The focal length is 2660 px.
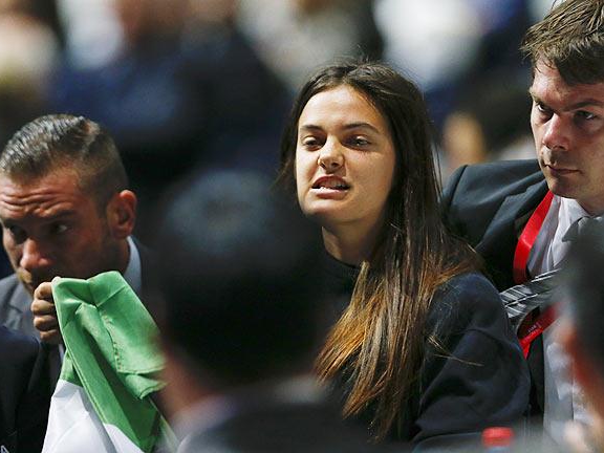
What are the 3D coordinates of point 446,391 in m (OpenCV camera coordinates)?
(0.28, 0.32, 5.23)

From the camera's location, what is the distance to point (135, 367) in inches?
210

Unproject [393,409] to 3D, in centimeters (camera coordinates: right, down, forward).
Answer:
(18, 36, 522)

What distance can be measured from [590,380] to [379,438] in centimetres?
183

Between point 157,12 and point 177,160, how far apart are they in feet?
2.53

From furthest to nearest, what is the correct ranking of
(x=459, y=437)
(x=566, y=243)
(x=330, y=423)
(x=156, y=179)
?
(x=156, y=179)
(x=566, y=243)
(x=459, y=437)
(x=330, y=423)

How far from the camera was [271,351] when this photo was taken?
10.5 ft

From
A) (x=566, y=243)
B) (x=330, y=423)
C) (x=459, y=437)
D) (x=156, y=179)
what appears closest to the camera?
(x=330, y=423)

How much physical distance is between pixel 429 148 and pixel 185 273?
2.77 m

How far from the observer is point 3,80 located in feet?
30.1

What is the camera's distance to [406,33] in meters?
9.34

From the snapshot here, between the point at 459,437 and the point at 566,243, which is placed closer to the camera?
the point at 459,437

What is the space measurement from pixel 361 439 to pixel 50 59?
6.33 m

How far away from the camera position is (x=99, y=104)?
9165mm

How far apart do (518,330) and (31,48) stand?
150 inches

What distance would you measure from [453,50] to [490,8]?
0.20 meters

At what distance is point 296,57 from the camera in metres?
9.10

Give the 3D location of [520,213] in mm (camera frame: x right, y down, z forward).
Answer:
(523, -31, 6374)

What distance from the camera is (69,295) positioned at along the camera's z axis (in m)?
5.52

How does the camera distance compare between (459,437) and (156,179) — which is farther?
(156,179)

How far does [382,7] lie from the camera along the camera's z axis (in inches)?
366

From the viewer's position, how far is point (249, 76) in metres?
8.88
